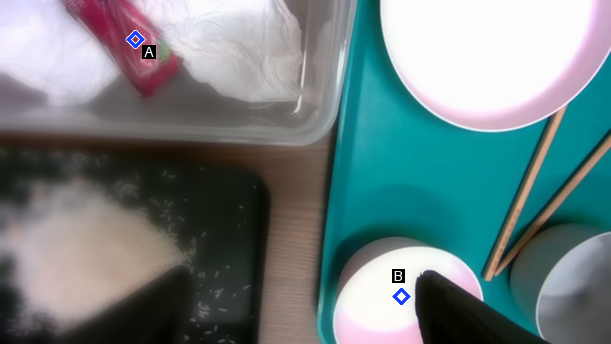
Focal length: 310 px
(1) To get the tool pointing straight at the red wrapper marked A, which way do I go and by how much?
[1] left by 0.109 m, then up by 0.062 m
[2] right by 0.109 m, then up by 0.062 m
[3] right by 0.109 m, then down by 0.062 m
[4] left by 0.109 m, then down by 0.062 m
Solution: 1
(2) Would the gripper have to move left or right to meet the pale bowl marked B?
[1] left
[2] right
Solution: 2
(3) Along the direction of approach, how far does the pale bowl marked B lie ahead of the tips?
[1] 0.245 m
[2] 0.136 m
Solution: 2
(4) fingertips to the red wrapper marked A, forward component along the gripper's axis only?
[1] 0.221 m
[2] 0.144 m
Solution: 2
